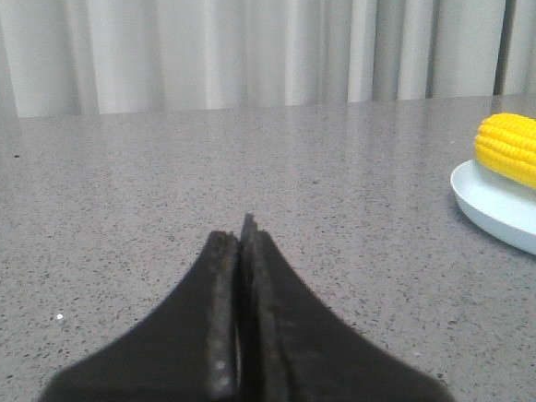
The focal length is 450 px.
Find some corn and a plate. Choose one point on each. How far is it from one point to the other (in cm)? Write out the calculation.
Corn: pixel (506, 138), depth ≈ 37.5 cm
Plate: pixel (500, 204), depth ≈ 36.5 cm
Gap across the image ≈ 5.4 cm
Depth gap = 37.5 − 36.5 = 1.0 cm
Total distance = √(gap across the image² + depth gap²) = √(5.4² + 1.0²) = 5.5 cm
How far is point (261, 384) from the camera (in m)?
0.073
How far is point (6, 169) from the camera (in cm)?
50.6
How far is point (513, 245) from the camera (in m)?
0.301
